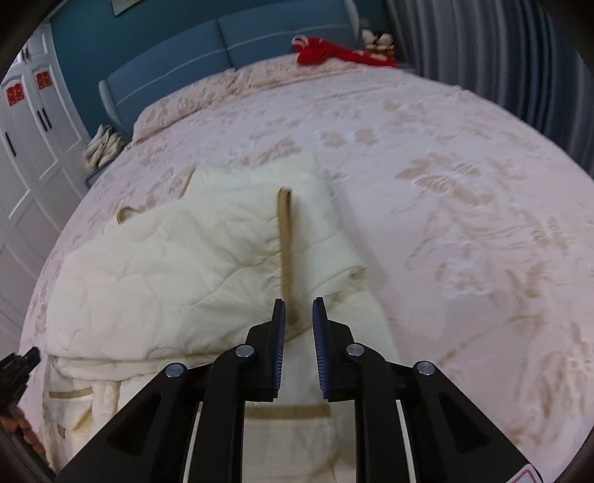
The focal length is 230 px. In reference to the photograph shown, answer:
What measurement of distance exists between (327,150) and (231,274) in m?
0.29

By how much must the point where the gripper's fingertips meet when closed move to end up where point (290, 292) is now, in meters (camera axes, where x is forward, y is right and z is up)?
(0.015, -0.007, 0.010)

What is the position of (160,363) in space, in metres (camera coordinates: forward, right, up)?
(0.144, -0.111, -0.092)

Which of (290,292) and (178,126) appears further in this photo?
(178,126)

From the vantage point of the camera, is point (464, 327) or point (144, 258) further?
point (144, 258)

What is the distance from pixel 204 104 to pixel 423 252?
4.093 ft

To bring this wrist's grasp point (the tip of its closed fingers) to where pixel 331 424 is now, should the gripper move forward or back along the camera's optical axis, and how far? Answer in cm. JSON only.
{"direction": "back", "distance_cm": 2.5}

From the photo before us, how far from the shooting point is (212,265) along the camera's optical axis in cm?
16.1

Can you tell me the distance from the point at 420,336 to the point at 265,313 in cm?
11.5

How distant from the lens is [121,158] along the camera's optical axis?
88.6cm

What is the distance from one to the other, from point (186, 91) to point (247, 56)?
484mm

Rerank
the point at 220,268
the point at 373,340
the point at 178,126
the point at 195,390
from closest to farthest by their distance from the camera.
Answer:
1. the point at 195,390
2. the point at 373,340
3. the point at 220,268
4. the point at 178,126

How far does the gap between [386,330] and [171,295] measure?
15.7cm

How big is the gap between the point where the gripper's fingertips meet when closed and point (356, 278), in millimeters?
53

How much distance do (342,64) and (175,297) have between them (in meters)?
1.35

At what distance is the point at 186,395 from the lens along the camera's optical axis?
2.25 inches

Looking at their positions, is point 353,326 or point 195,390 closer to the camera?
point 195,390

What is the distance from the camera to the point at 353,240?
0.729ft

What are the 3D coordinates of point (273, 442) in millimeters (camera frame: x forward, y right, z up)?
(104, -16, -118)

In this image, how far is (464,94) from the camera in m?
0.53

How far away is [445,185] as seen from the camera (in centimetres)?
24.8

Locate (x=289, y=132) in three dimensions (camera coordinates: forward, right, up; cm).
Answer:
(44.3, -2.1, 24.8)

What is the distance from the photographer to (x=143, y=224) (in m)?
0.19

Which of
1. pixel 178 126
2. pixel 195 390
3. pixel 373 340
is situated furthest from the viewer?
pixel 178 126

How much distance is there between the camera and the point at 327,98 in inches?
23.73

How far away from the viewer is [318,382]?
0.12m

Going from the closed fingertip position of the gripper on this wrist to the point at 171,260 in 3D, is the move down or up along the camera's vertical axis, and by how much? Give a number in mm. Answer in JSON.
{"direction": "up", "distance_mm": 28}
